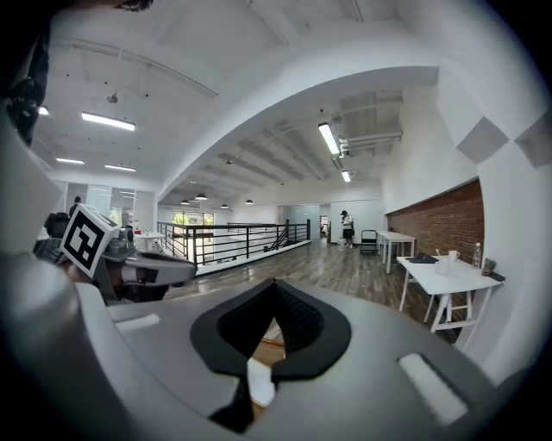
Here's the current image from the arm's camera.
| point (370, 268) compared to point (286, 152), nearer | point (370, 268) |
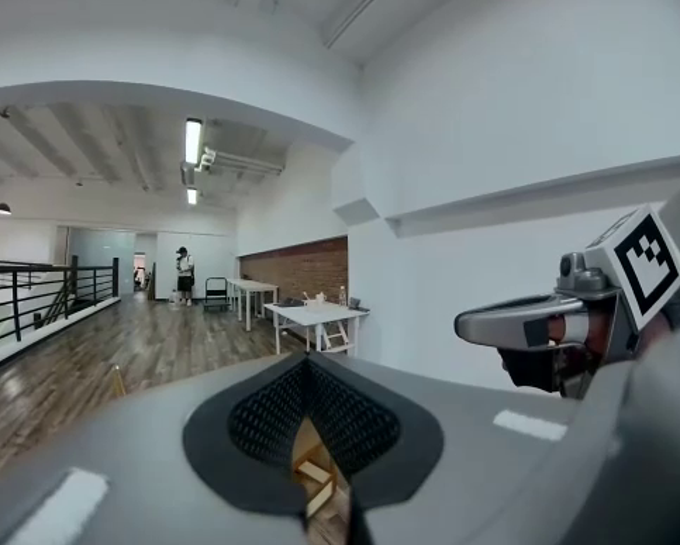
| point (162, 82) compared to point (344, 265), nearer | point (162, 82) |
